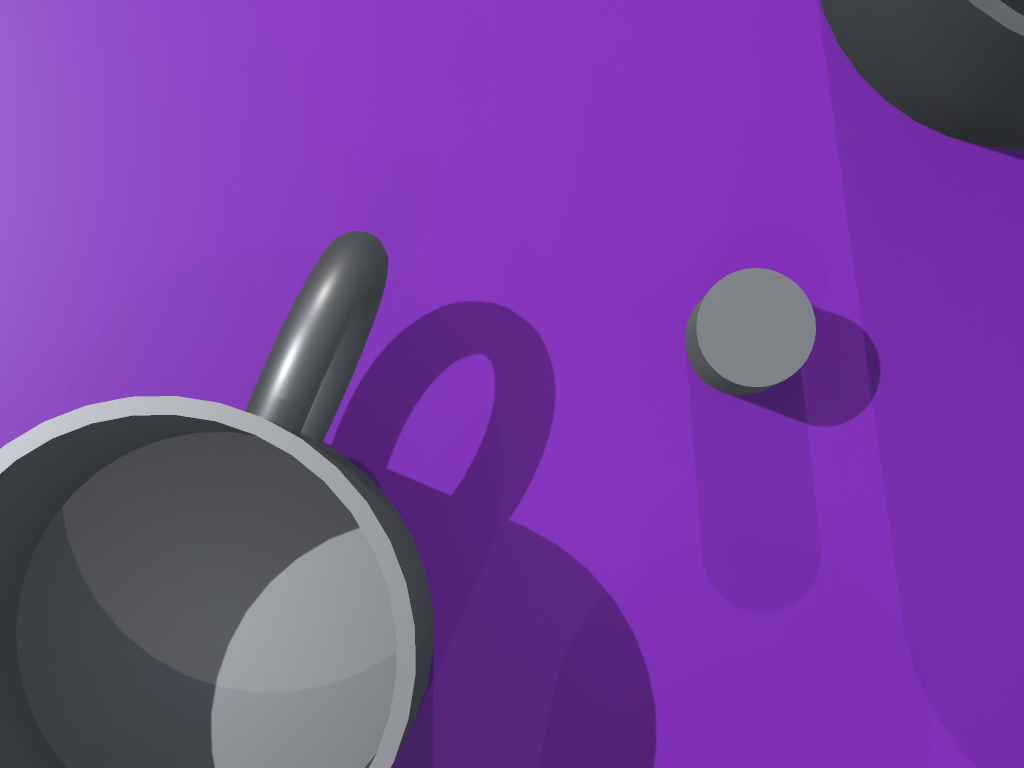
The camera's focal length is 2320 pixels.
Q1. what depth is the cap seen at (750, 331) at
Answer in a sentence.
A1. From the lens, the cap seen at (750, 331) is about 41.8 centimeters away.

Q2. From where this photo was taken, how far away is the mug seen at (214, 569)? Answer in a sentence.
A2. Relative to the camera, the mug seen at (214, 569) sits at a depth of 44.0 centimeters.

Q3. Can you tell how far pixel (759, 665) is from the camera? Answer in a sentence.
A3. The range from the camera to pixel (759, 665) is 44.3 centimeters.

